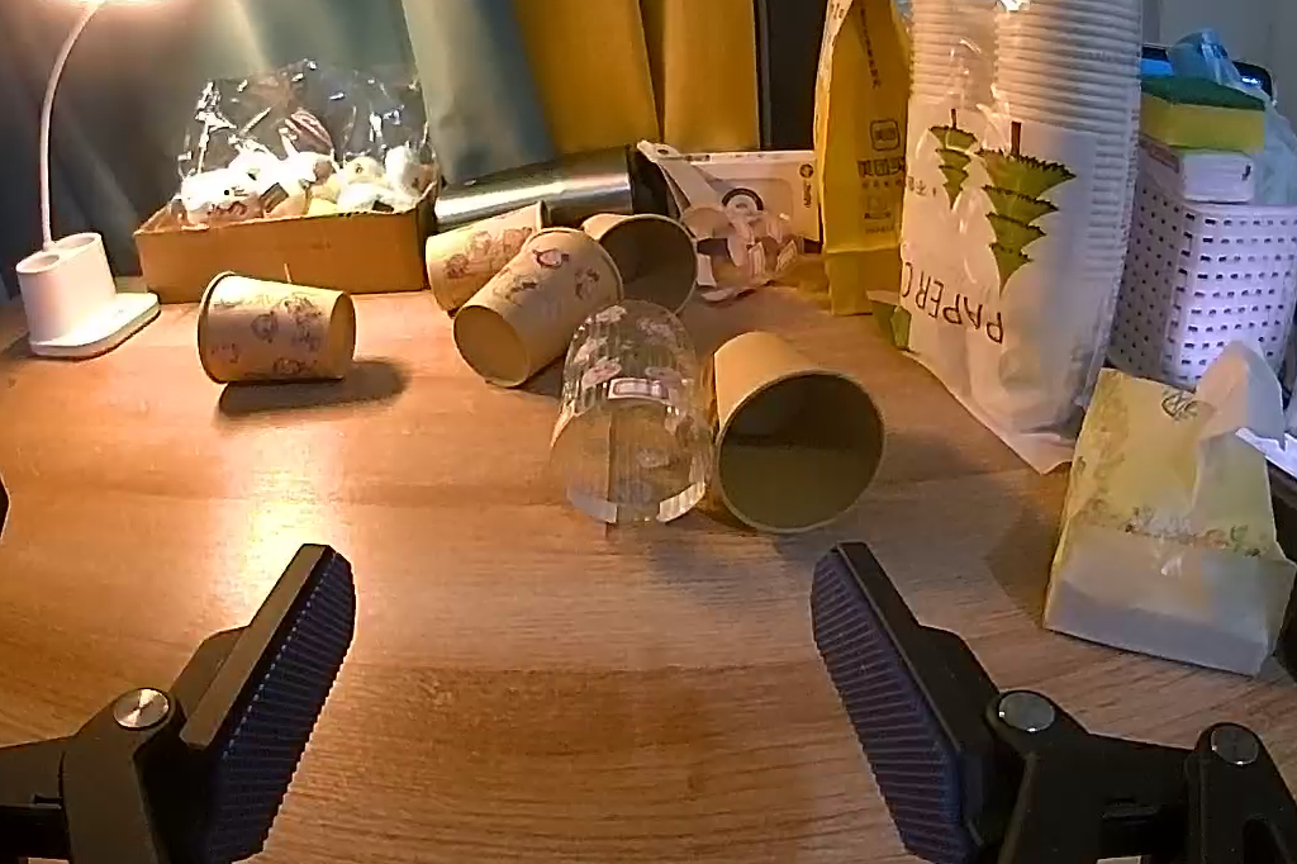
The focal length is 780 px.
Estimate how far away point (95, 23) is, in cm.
56.1
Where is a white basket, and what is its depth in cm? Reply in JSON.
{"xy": [1210, 273], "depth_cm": 28.3}
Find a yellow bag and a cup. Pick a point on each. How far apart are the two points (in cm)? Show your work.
Yellow bag: pixel (864, 55), depth ~ 41.8 cm
Cup: pixel (513, 330), depth ~ 41.6 cm
Difference in the image plane ~ 26.1 cm
Depth difference = 41.8 - 41.6 = 0.2 cm
Straight-line distance = sqrt(difference in the image plane**2 + depth difference**2) = sqrt(26.1**2 + 0.2**2) = 26.1 cm
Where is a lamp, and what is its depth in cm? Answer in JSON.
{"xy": [76, 312], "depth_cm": 53.4}
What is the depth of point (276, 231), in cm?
56.7
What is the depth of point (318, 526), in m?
0.332
